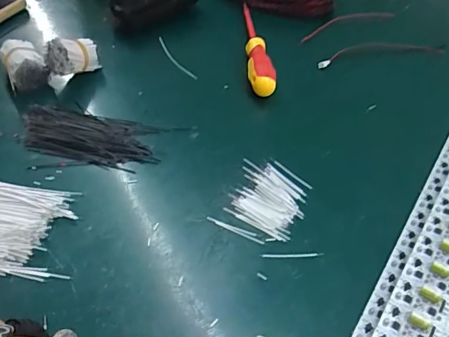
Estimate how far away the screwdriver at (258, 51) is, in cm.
47.2
